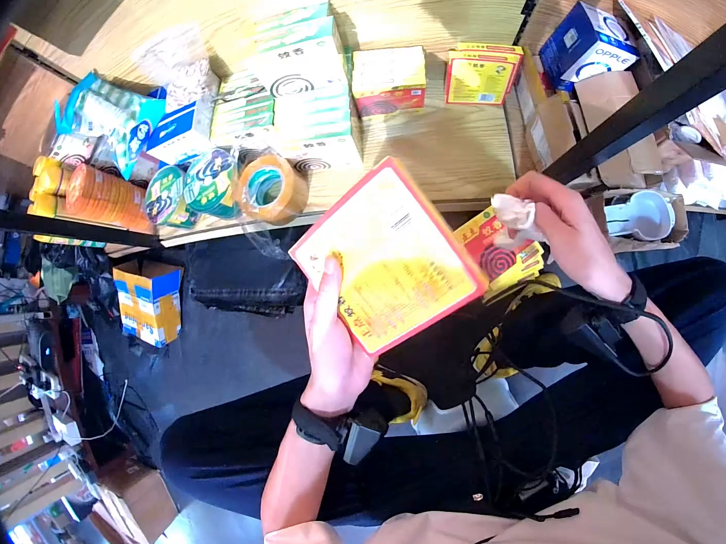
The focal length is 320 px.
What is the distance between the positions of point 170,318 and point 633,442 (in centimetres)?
106.6

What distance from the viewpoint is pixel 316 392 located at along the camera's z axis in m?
0.283

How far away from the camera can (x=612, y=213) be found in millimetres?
441

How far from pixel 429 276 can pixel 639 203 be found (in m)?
0.532

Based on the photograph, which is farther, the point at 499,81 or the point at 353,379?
the point at 499,81

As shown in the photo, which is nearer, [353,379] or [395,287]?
[395,287]

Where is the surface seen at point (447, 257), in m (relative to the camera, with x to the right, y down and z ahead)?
(0.064, -0.011, 0.235)

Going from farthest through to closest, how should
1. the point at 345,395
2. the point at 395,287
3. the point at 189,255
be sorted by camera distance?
the point at 189,255 > the point at 345,395 > the point at 395,287

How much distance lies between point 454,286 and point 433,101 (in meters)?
0.537

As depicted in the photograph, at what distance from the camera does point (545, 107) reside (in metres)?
0.433

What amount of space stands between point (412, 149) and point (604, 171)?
377mm

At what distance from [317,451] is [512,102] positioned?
2.438 ft

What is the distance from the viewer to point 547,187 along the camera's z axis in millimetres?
254

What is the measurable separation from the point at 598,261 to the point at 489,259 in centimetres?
33.6

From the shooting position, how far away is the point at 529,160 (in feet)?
1.890

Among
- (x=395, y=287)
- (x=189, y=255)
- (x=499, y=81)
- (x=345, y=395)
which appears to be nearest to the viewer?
(x=395, y=287)

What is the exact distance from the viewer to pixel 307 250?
0.948 ft

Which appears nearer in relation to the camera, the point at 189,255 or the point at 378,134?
the point at 378,134

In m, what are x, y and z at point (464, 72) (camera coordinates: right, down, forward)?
(0.180, -0.396, 0.504)

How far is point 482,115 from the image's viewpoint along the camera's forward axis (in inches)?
23.45

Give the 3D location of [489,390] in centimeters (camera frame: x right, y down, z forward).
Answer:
(27.9, 26.9, 63.4)

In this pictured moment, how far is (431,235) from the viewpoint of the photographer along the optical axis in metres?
0.236

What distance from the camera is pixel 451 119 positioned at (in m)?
0.603
